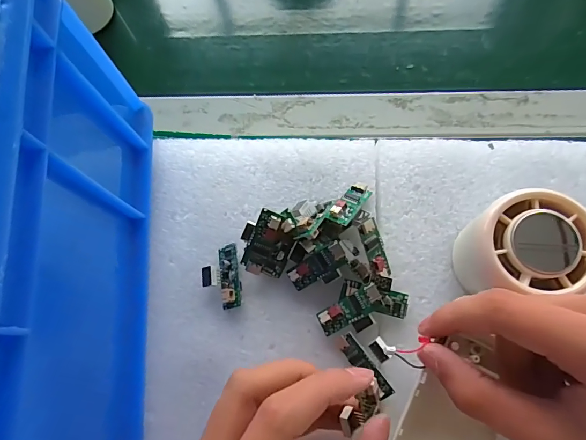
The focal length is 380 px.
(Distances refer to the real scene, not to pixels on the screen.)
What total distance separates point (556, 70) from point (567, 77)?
0.034 feet

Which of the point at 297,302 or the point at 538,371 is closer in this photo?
the point at 538,371

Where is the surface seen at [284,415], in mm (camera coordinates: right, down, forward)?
(-3, 77, 152)

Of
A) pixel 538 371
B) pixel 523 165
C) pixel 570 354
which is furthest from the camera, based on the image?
pixel 523 165

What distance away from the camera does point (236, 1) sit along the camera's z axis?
106.9 cm

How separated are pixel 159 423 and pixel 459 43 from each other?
14.19 inches

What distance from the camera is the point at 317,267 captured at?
0.222 meters

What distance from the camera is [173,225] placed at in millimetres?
251

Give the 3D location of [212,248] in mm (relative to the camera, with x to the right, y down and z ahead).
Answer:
(-51, 18, 246)

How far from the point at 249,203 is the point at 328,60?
0.518 ft

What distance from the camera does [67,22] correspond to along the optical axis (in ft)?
0.652

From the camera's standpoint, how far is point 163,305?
23.5 cm

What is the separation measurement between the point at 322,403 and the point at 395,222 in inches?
4.75

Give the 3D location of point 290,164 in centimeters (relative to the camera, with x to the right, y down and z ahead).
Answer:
(-0.1, -3.7, 25.6)

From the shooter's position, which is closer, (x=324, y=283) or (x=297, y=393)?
(x=297, y=393)

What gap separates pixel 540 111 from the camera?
0.953 feet

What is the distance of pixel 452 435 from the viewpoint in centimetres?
19.5

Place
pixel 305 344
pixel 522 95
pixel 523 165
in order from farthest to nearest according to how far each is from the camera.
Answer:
pixel 522 95, pixel 523 165, pixel 305 344

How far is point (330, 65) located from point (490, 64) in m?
0.131

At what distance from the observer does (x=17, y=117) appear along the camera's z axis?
13.7 cm

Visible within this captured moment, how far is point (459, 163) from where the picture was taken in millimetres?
247

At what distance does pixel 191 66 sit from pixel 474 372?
313 millimetres
